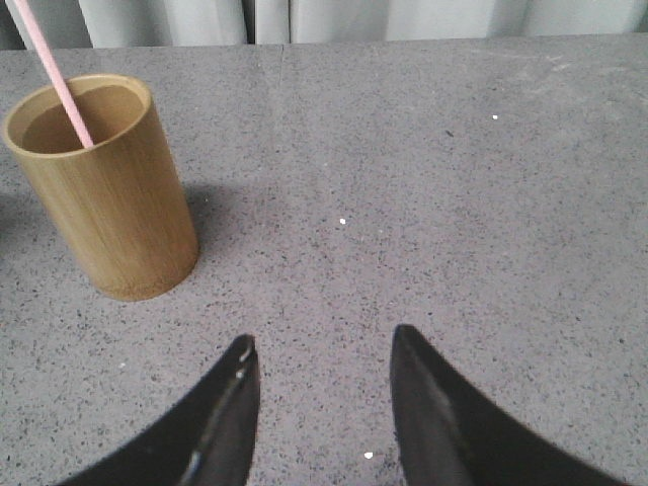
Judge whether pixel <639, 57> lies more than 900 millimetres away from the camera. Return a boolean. False
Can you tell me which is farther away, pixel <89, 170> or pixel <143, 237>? Pixel <143, 237>
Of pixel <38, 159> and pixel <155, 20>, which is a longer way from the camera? Pixel <155, 20>
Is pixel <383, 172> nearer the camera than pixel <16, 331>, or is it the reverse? Pixel <16, 331>
